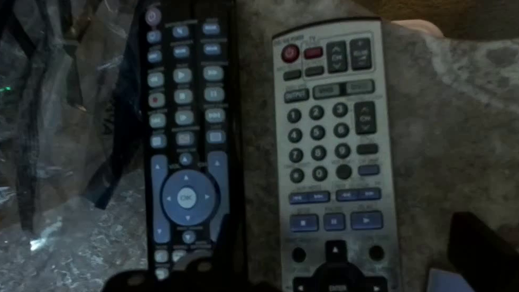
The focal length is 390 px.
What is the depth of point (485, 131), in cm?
17.2
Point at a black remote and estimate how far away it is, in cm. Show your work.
Location: (186, 24)
Endpoints: (146, 133), (239, 129)
Apparent size = sqrt((239 - 146)^2 + (133 - 129)^2) = 93 px
Physical size: about 4.2 cm
Depth = focal length * physical size / apparent size = 390 * 4.2 / 93 = 17.6 cm
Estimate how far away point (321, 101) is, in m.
0.180
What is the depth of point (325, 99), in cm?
18.0
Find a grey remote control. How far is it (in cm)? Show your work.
Location: (339, 245)
Endpoints: (278, 172), (390, 163)
Apparent size = sqrt((390 - 278)^2 + (172 - 163)^2) = 112 px
Physical size: about 5.1 cm
Depth = focal length * physical size / apparent size = 390 * 5.1 / 112 = 17.8 cm
